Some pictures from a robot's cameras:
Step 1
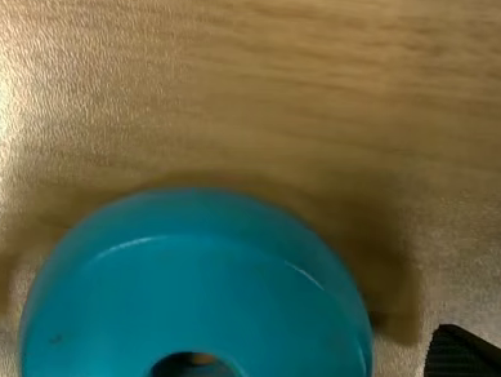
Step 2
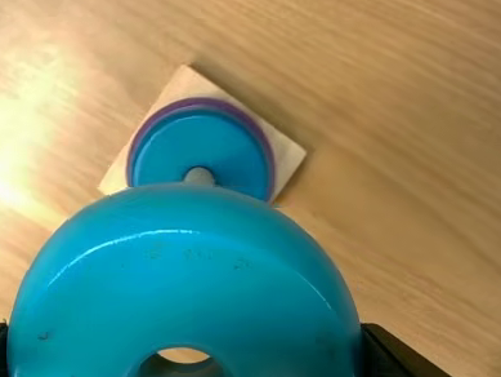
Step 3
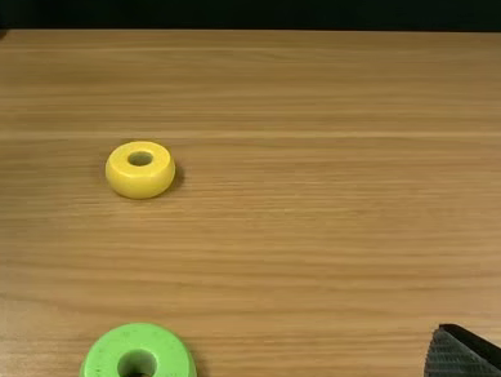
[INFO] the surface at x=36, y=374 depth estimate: 0.236 metres
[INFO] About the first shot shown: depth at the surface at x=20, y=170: 0.087 metres
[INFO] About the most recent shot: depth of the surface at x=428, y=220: 0.356 metres
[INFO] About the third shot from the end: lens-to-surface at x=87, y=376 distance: 0.079 metres
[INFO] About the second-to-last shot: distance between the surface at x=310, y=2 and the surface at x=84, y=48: 0.129 metres
